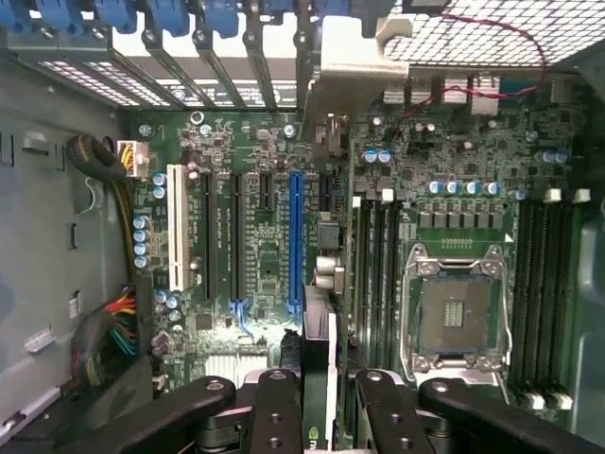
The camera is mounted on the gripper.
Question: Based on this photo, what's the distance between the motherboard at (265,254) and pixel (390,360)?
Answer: My estimate is 12.0 centimeters.

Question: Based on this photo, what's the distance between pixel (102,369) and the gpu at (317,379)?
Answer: My estimate is 15.0 centimeters.

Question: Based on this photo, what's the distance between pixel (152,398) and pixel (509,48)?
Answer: My estimate is 30.3 centimeters.

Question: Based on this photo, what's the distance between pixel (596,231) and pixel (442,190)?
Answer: My estimate is 11.1 centimeters.

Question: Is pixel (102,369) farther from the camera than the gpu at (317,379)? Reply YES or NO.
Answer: YES

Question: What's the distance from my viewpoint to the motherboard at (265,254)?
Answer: 26.6 centimeters, roughly.

